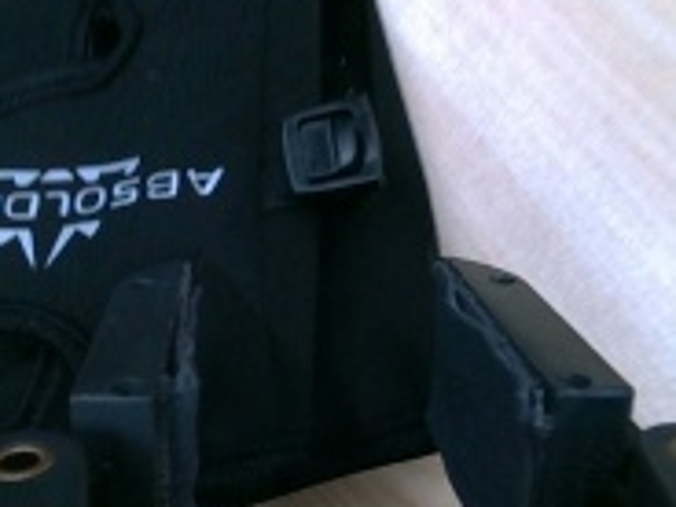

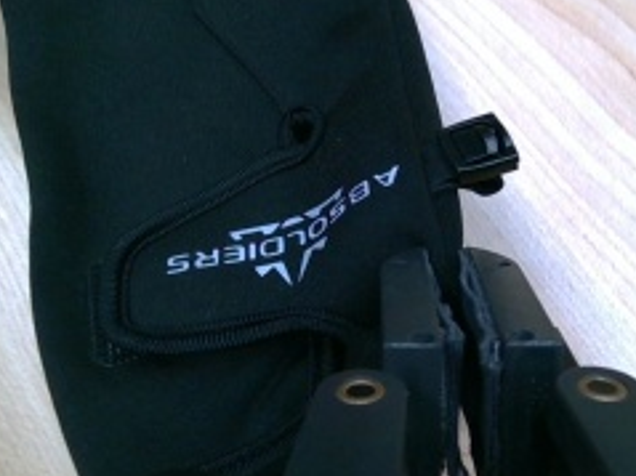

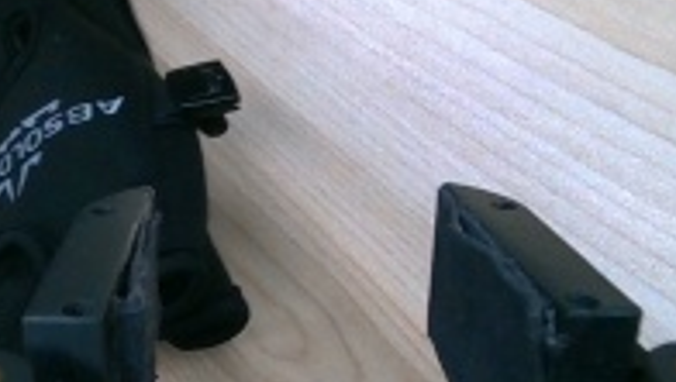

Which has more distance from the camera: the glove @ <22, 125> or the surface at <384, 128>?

The surface at <384, 128>

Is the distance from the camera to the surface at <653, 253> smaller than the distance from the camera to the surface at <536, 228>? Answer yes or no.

No

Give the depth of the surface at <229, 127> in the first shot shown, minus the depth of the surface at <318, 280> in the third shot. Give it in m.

-0.052 m

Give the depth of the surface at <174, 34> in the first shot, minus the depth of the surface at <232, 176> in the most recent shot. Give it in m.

-0.056 m

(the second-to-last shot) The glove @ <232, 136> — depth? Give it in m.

0.120 m

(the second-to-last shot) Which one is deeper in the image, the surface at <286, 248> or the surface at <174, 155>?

The surface at <174, 155>

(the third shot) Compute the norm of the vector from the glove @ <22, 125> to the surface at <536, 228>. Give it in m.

0.112 m

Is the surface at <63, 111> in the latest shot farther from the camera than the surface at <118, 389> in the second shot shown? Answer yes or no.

Yes

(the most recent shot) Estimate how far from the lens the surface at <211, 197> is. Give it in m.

0.175 m

